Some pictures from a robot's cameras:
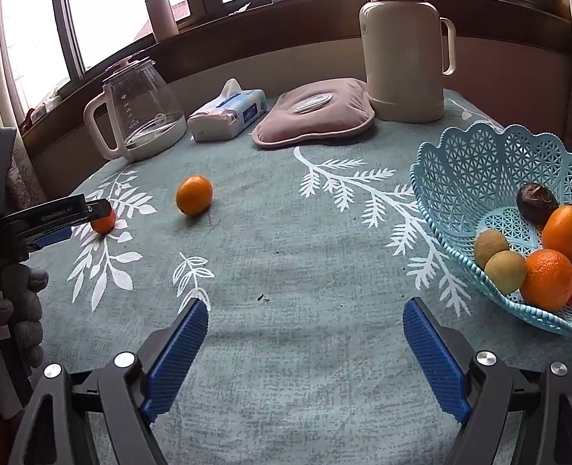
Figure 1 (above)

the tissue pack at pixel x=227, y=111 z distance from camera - 42.0 centimetres
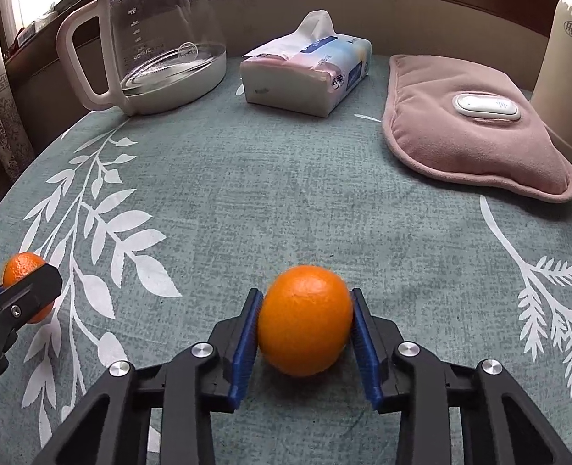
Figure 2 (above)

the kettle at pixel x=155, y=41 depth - 24.3 centimetres
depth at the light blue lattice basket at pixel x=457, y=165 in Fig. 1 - 20.1 centimetres
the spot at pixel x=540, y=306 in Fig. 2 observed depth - 10.4 centimetres
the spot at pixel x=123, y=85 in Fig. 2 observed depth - 25.9 centimetres
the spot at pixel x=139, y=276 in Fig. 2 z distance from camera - 14.7 centimetres
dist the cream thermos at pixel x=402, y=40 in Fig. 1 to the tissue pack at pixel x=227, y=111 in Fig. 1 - 28.8 centimetres
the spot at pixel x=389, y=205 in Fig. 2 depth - 15.8 centimetres
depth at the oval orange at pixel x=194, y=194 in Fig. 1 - 27.7 centimetres
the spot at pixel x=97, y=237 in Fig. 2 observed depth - 16.9 centimetres
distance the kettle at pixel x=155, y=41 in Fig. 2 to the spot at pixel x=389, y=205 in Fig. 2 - 30.6 centimetres
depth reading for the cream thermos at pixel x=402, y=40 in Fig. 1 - 28.8 centimetres
